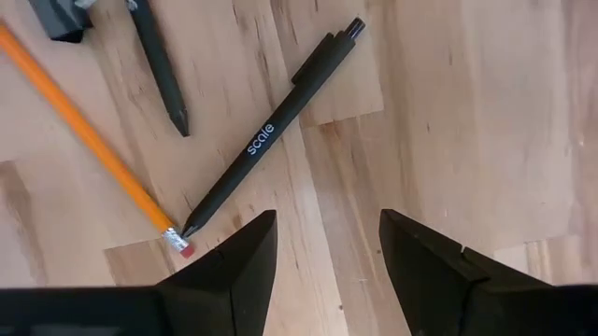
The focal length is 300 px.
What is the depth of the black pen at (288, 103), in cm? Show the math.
Real span ≈ 14.4 cm
Edges: (182, 235), (358, 17)
Apparent span = sqrt((358 - 182)^2 + (235 - 17)^2) = 280 px
Distance from the camera = focal length * real span / apparent span = 300 * 14.4 / 280 = 15.4 cm
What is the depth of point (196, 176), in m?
0.164
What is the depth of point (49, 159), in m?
0.166
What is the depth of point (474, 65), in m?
0.146
